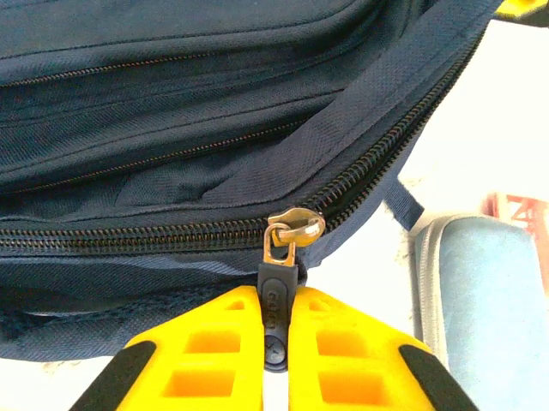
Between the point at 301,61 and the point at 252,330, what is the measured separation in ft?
0.57

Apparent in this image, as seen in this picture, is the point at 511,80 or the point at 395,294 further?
the point at 511,80

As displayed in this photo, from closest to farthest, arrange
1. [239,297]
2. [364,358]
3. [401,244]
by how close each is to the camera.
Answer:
[364,358] < [239,297] < [401,244]

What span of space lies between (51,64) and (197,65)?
2.88 inches

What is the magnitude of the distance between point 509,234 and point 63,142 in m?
0.28

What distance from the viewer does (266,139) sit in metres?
0.19

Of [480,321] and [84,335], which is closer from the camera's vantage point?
[84,335]

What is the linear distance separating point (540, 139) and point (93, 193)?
0.39 metres

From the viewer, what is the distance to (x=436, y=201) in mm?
263

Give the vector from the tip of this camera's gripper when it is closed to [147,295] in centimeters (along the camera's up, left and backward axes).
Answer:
(-0.9, 5.4, -4.6)

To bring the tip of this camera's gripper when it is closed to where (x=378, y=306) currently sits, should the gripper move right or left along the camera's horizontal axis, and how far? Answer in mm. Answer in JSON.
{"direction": "right", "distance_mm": 70}

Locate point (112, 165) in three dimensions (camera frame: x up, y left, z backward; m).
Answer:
(0.020, 0.085, -0.177)

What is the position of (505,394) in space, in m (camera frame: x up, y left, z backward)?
(-0.108, -0.132, -0.189)

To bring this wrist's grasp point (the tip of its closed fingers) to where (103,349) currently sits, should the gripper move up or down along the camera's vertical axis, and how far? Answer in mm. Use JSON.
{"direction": "down", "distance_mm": 33}

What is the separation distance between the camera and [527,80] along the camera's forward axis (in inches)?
13.45

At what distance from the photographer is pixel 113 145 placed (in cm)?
17.3

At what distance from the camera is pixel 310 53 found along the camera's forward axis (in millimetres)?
202

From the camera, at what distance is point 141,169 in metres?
0.18

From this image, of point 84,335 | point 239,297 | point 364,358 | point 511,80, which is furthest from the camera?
point 511,80

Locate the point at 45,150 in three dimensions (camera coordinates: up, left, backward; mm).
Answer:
(27, 116, -170)

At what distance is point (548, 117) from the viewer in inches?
13.11

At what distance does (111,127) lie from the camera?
0.575ft

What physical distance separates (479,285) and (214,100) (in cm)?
19.4

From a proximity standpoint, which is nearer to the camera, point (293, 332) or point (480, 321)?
point (293, 332)

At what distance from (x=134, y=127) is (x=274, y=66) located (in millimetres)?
87

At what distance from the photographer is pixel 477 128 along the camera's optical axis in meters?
0.30

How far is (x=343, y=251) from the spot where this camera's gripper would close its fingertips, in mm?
142
